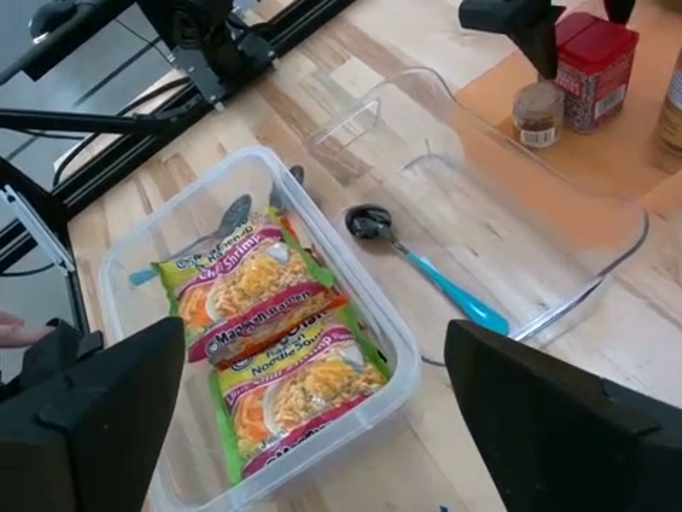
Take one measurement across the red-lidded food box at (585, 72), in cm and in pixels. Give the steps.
Real size ≈ 6.5 cm
Endpoints: (559, 67), (629, 82)
Size in the image = √((629 − 559)² + (82 − 67)²) = 72 px
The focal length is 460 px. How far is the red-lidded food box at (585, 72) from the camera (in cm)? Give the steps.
Distance from the camera = focal length × real size ÷ size in the image = 460 × 6.5 ÷ 72 = 41.5 cm
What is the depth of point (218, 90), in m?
0.706
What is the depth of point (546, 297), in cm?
38.2
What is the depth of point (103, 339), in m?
0.578
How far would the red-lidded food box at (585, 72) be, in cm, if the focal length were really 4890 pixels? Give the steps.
Distance from the camera = focal length × real size ÷ size in the image = 4890 × 6.5 ÷ 72 = 441.5 cm
